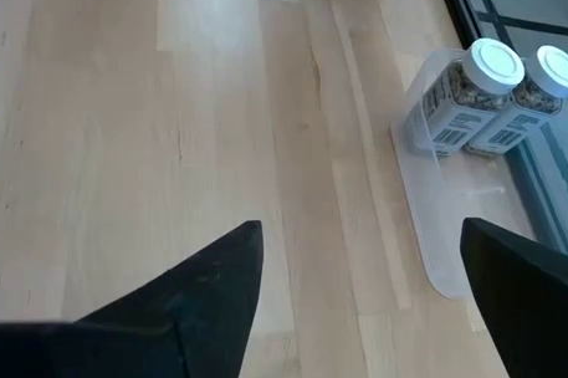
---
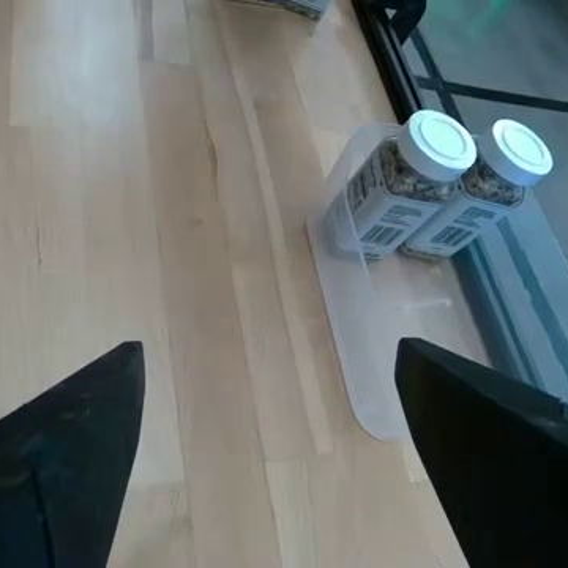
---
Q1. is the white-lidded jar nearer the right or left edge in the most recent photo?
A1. right

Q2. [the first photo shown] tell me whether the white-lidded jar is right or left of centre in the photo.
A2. right

